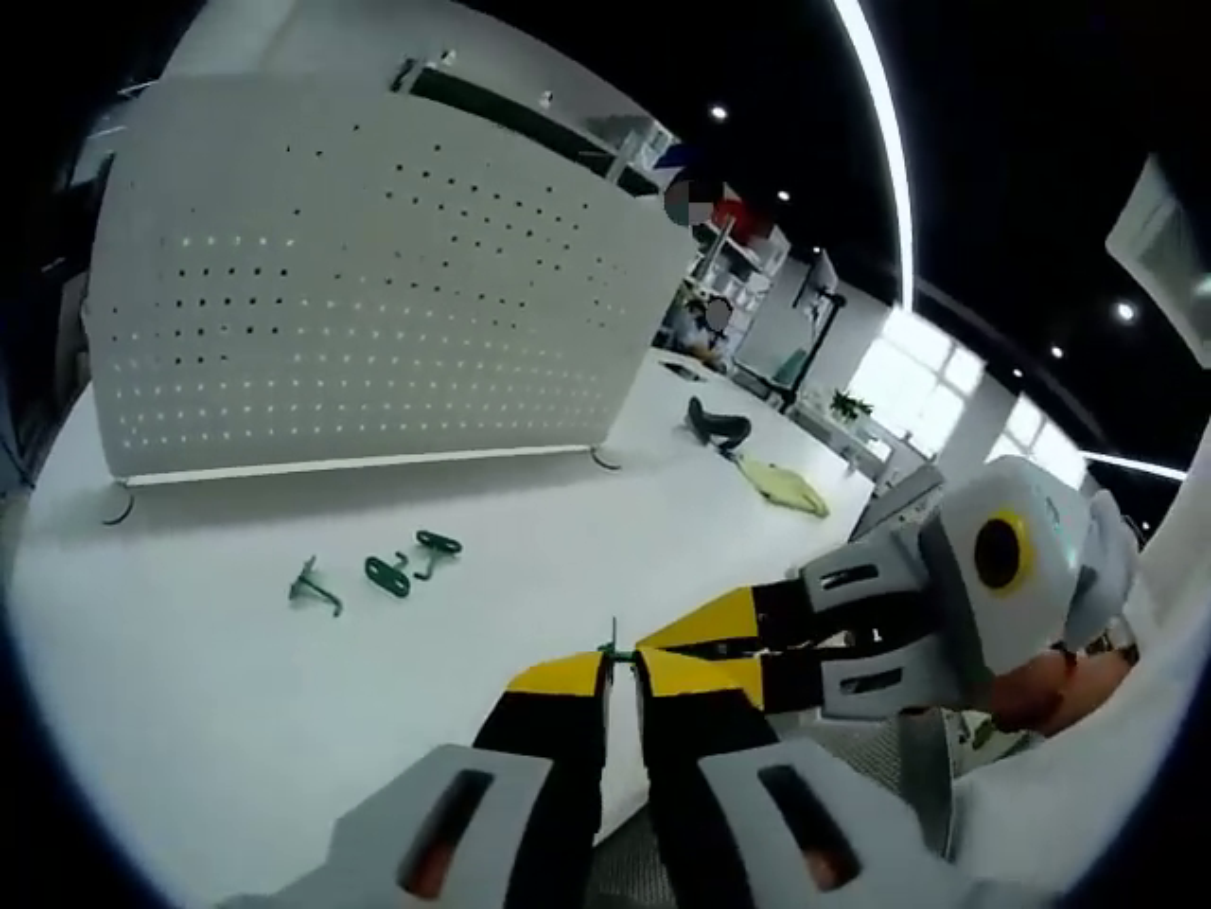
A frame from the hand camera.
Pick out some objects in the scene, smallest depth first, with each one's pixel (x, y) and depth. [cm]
1. yellow cloth: [776, 483], 89.5 cm
2. green potted plant: [846, 408], 353.9 cm

